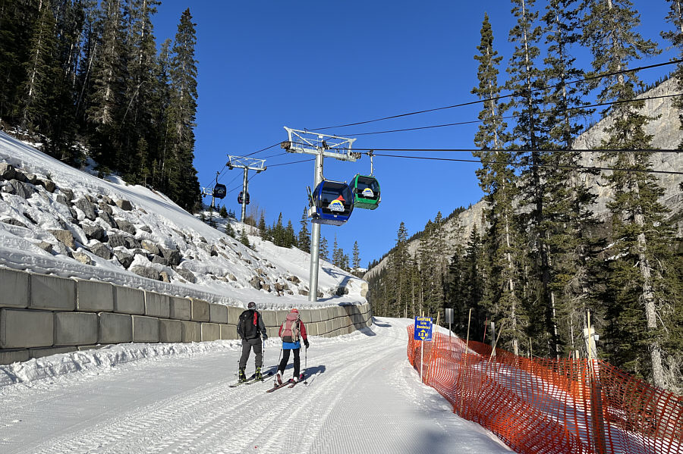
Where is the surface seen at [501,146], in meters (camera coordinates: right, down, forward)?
(12.09, -6.09, 30.00)

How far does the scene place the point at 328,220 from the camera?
19.2 metres

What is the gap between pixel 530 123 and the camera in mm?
28062

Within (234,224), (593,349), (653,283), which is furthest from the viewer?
(234,224)

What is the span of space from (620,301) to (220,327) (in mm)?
18587

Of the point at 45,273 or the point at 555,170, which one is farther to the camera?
the point at 555,170

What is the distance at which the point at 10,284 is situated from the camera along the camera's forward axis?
282 inches

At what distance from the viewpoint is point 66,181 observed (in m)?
15.2

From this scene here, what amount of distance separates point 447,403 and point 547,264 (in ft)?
75.2

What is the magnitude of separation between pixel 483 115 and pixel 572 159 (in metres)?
7.91

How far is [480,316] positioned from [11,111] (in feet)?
171

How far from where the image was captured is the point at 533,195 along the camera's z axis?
28.1 meters

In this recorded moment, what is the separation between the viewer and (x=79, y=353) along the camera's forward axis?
8320 mm

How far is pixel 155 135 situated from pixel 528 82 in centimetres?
3726

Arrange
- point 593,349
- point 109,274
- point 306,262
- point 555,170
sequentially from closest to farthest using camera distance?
point 593,349
point 109,274
point 555,170
point 306,262

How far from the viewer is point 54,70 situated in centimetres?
3078

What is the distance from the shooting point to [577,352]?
7457mm

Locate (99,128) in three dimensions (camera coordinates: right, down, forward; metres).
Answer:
(-20.23, -8.26, 33.19)

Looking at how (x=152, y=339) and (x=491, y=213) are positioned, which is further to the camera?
(x=491, y=213)

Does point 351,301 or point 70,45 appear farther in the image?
point 70,45

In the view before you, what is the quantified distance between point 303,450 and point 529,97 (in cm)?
3048

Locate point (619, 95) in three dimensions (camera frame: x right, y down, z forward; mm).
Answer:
(12998, -6136, 18531)

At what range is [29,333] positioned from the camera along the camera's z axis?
7359 mm
